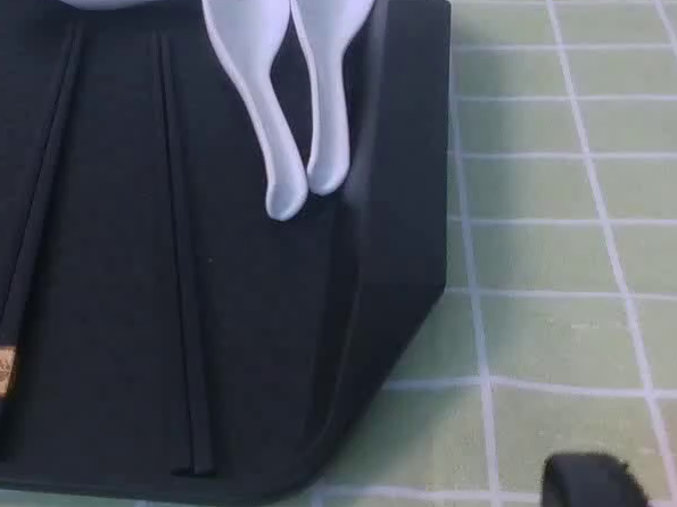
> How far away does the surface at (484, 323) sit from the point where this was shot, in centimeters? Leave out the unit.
33
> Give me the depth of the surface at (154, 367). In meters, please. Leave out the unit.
0.31
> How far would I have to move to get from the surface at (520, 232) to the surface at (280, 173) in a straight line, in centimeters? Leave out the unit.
9
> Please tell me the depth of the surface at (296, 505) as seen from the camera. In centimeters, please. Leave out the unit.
27
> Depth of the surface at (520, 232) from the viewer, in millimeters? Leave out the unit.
360
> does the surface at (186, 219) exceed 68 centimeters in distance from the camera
no
